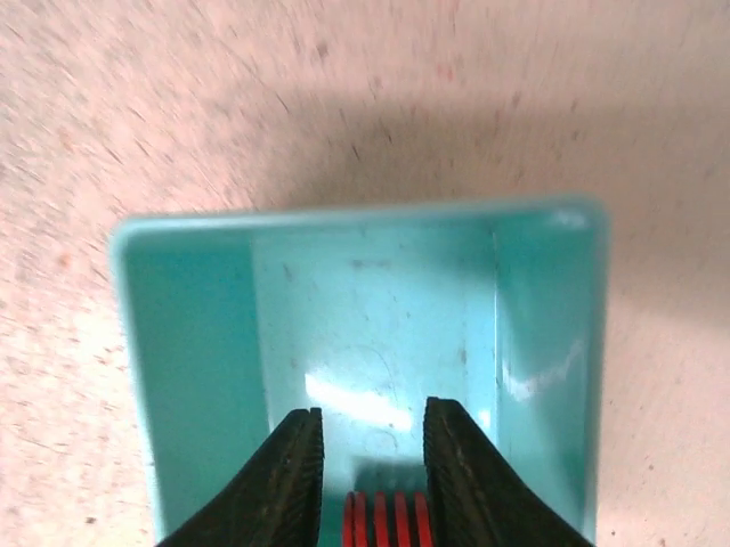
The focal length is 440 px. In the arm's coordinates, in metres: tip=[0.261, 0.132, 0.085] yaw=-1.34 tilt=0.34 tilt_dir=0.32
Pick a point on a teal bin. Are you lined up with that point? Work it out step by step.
Teal bin: pixel (356, 313)
Going straight down, the gripper lands at: (374, 334)
Offset right in the image ≈ -0.007 m
Offset up in the image ≈ 0.009 m
Image right, in the arm's axes = (cos(yaw), sin(yaw)) = (cos(-1.34), sin(-1.34)) = (0.229, -0.973)
Image up, in the arm's axes = (-sin(yaw), cos(yaw)) = (0.973, 0.229)
Move = offset right × image right + offset up × image up = -0.007 × (0.229, -0.973) + 0.009 × (0.973, 0.229) = (0.007, 0.009) m
New position = tip + move = (0.261, 0.132) + (0.007, 0.009) = (0.268, 0.141) m
Distance to move = √(0.007² + 0.009²) = 0.011 m
Lined up (within 0.02 m)? 0.011 < 0.02, so yes
